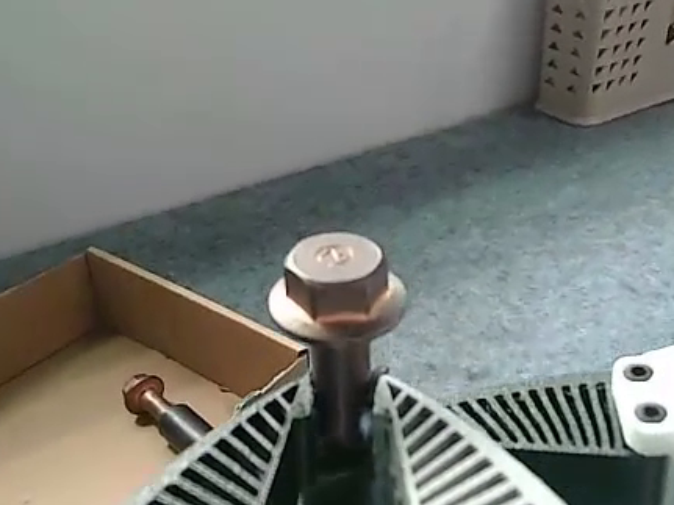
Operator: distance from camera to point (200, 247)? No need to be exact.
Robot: Point (200, 247) lies at roughly 48 centimeters from the camera.
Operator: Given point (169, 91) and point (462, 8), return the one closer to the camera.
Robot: Of point (169, 91) and point (462, 8), the shallower in depth is point (169, 91).
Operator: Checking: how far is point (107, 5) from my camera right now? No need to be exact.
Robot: From where the picture was taken, point (107, 5) is about 45 centimeters away.
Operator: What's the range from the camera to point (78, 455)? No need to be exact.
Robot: The z-distance from the camera to point (78, 455) is 33 centimeters.
